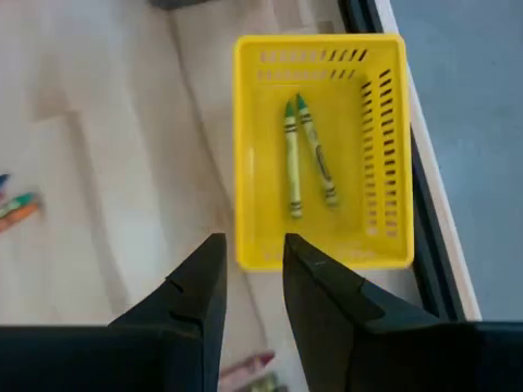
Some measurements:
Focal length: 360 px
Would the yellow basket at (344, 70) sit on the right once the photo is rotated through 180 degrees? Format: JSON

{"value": "no"}

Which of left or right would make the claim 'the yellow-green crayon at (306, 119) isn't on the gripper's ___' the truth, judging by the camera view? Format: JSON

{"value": "left"}

